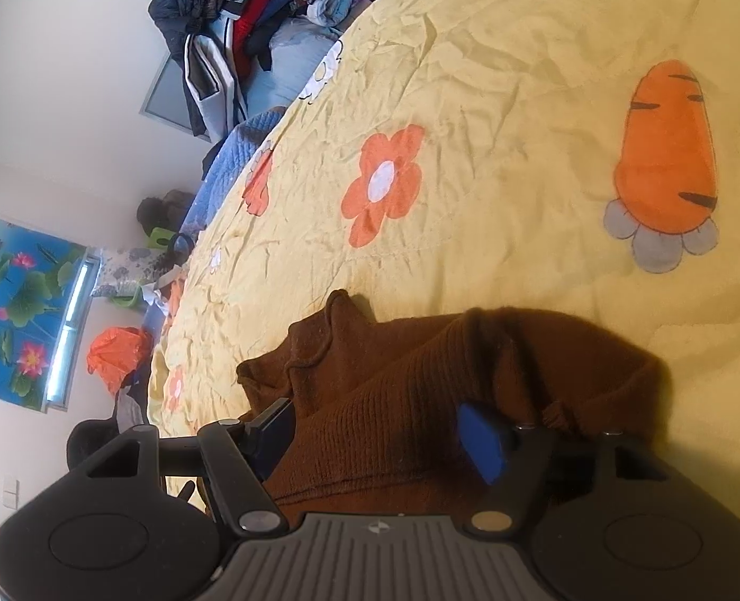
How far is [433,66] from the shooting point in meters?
0.265

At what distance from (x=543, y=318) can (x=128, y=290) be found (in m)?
2.614

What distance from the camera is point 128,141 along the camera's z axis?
2210mm

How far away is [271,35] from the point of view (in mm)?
1488

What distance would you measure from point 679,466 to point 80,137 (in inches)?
124.15

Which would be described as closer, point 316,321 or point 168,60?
point 316,321

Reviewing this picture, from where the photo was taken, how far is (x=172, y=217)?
100.33 inches

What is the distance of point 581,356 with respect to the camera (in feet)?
0.418

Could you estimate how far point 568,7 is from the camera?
0.167 meters

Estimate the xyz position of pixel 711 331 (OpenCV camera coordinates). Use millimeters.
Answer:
(112, 9, 94)

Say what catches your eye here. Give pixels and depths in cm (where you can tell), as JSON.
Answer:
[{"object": "blue flower poster", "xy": [12, 298]}, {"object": "bedspread", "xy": [515, 118], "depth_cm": 18.7}]

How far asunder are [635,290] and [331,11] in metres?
1.890

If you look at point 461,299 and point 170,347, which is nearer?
point 461,299

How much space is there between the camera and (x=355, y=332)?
9.36 inches

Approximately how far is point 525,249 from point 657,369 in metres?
0.080

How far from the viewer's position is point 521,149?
180mm

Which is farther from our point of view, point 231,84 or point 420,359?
point 231,84

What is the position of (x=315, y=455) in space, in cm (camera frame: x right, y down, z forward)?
(-2.8, 7.9, 18.9)
